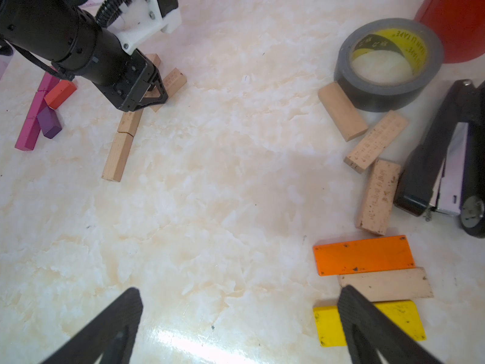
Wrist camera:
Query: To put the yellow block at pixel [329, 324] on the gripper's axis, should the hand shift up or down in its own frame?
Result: Down
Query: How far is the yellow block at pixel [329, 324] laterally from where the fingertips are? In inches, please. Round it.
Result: 4 in right
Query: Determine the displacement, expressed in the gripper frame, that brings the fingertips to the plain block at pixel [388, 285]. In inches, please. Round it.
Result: 6 in right; 3 in down; 3 in forward
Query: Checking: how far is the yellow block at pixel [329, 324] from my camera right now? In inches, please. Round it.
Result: Approx. 8 in
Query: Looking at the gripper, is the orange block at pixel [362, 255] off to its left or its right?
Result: Right
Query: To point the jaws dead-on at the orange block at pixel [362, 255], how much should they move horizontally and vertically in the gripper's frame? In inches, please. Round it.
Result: 5 in right; 3 in down
